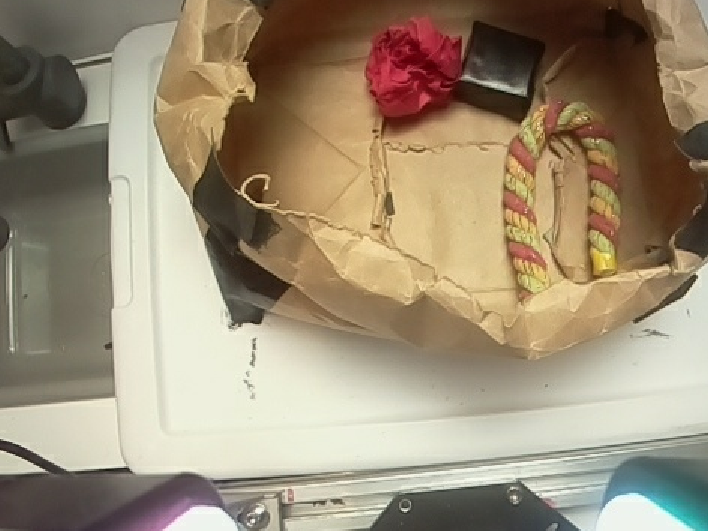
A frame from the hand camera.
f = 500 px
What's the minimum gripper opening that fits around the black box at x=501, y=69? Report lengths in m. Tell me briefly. In reality, the black box at x=501, y=69 is 0.043 metres wide.
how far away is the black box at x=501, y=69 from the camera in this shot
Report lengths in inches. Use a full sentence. In camera coordinates, the black box at x=501, y=69 has a depth of 11.3 inches.
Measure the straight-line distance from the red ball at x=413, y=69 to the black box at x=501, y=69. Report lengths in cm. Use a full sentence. The distance separating the red ball at x=413, y=69 and the black box at x=501, y=69 is roughly 5.3 centimetres.
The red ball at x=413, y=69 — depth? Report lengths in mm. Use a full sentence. From the lens, the red ball at x=413, y=69 is about 279 millimetres away.
